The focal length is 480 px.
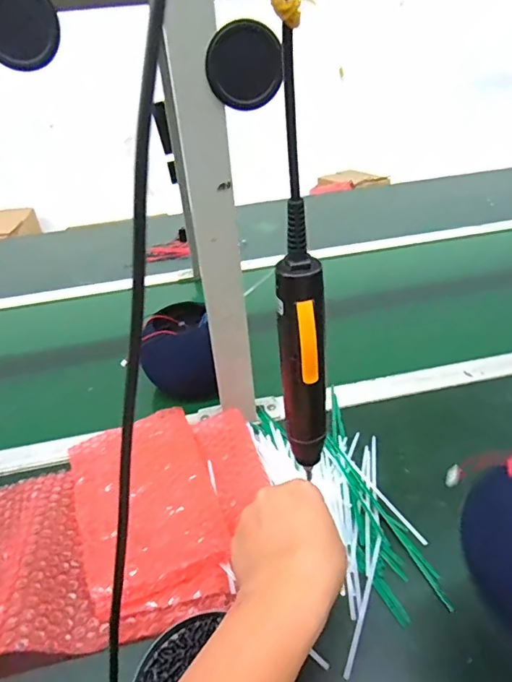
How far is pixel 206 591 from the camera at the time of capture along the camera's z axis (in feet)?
1.32

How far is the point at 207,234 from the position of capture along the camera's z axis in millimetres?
454

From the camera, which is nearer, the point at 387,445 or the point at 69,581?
the point at 69,581

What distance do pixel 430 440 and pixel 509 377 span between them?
0.17 metres

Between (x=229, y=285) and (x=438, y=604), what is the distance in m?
0.34

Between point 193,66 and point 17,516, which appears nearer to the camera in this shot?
point 193,66

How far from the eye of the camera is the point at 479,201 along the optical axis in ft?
5.25

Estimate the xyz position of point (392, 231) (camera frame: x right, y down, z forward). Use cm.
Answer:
(50.6, -40.7, 176.8)

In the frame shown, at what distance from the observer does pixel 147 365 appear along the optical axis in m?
0.63

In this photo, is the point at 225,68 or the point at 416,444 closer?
the point at 225,68

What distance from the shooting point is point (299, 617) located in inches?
11.03

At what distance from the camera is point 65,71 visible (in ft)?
7.40

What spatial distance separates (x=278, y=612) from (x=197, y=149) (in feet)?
1.17

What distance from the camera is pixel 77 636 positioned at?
376 mm

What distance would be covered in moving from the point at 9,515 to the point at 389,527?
379 mm

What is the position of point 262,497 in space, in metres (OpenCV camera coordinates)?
(0.005, 0.120, 0.364)

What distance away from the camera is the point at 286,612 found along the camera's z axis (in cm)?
28.0

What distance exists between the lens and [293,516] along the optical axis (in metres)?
0.33

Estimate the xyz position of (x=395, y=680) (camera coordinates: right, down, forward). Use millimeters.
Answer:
(101, 248, 347)

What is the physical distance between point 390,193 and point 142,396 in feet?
4.33

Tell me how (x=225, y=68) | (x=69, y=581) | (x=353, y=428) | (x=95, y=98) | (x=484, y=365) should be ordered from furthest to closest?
1. (x=95, y=98)
2. (x=484, y=365)
3. (x=353, y=428)
4. (x=69, y=581)
5. (x=225, y=68)

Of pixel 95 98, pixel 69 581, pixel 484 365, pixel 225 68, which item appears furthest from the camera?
pixel 95 98

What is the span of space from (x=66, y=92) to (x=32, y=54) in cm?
229.0
